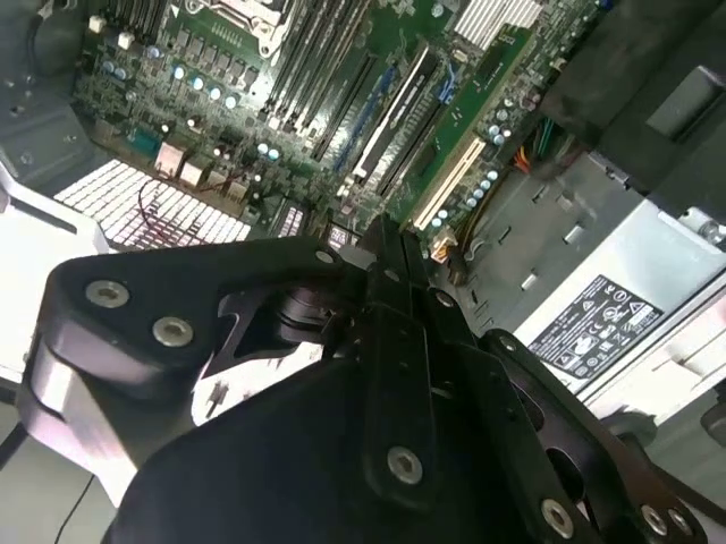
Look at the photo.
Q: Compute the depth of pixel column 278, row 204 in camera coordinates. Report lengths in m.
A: 0.373 m
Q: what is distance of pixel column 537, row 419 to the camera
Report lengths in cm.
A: 10.8 cm
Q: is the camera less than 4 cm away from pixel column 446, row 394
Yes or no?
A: no
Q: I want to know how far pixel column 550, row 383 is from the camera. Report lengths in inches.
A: 4.4 in
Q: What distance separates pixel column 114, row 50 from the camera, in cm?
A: 32.7 cm
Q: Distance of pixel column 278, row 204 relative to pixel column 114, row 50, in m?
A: 0.163 m
